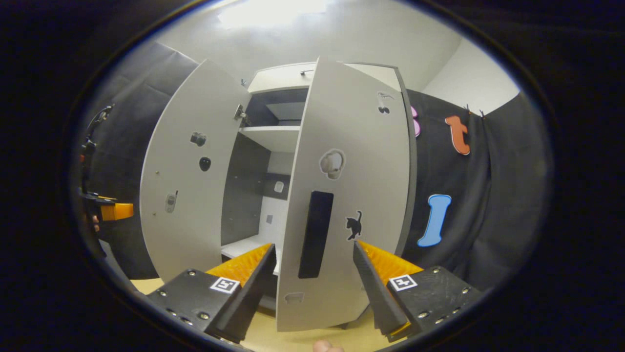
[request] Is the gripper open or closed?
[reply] It is open.
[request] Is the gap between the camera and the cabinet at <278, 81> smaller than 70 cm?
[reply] yes
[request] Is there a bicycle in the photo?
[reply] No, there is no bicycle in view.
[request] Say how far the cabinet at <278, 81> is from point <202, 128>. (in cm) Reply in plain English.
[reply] A straight line from the cabinet at <278, 81> to point <202, 128> would be 30.9 cm long.
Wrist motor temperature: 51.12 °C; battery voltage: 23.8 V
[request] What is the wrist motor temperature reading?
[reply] The wrist motor temperature is 51.12 °C.
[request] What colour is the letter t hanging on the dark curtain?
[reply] Orange-red.
